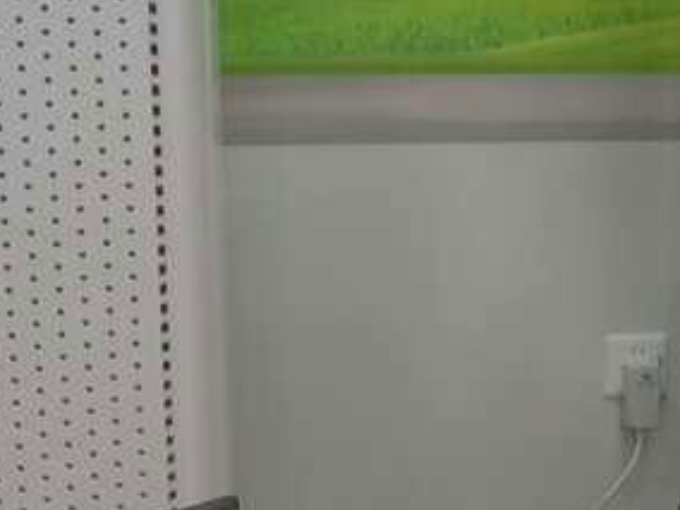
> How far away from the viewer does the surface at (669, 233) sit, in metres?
1.23 metres.
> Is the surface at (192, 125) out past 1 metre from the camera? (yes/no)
No.
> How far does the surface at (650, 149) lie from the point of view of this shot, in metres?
1.22 metres.
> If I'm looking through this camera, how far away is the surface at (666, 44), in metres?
1.20 metres.
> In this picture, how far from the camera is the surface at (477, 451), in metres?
1.24 metres.
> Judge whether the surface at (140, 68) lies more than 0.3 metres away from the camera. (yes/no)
Yes.
